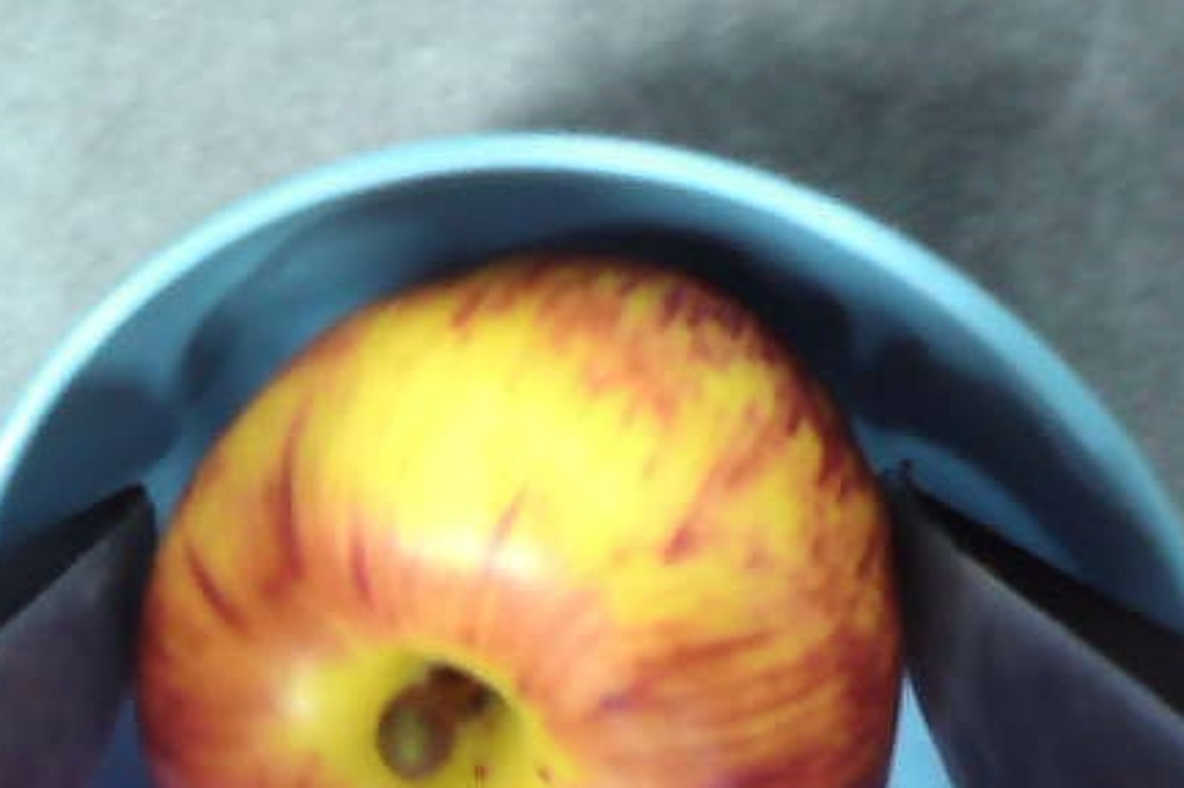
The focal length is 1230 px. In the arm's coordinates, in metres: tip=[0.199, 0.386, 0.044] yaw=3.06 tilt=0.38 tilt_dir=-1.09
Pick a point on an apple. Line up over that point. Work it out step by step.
Apple: pixel (526, 569)
Spot straight below the gripper: (531, 517)
Offset right in the picture ~ 0.008 m
Offset up in the picture ~ 0.005 m (measured parallel to the ground, though from here the point appears below the landing spot)
Picture right, in the arm's axes = (cos(yaw), sin(yaw)) = (cos(3.06), sin(3.06)) = (-0.997, 0.082)
Picture up, in the arm's axes = (-sin(yaw), cos(yaw)) = (-0.082, -0.997)
Move = offset right * picture right + offset up * picture up = 0.008 * (-0.997, 0.082) + 0.005 * (-0.082, -0.997) = (-0.008, -0.004) m
New position = tip + move = (0.199, 0.386) + (-0.008, -0.004) = (0.191, 0.382) m
Distance to move = sqrt((-0.008)**2 + (-0.004)**2) = 0.009 m
Lined up before moving (within 0.02 m)? 0.009 < 0.02, so yes
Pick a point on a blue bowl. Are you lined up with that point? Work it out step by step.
Blue bowl: pixel (946, 385)
Spot straight below the gripper: (531, 517)
Offset right in the picture ~ 0.042 m
Offset up in the picture ~ 0.016 m
Picture right, in the arm's axes = (cos(yaw), sin(yaw)) = (cos(3.06), sin(3.06)) = (-0.997, 0.082)
Picture up, in the arm's axes = (-sin(yaw), cos(yaw)) = (-0.082, -0.997)
Move = offset right * picture right + offset up * picture up = 0.042 * (-0.997, 0.082) + 0.016 * (-0.082, -0.997) = (-0.043, -0.013) m
New position = tip + move = (0.199, 0.386) + (-0.043, -0.013) = (0.156, 0.373) m
Distance to move = sqrt((-0.043)**2 + (-0.013)**2) = 0.045 m
Lined up (within 0.02 m)? 0.045 >= 0.02, so no
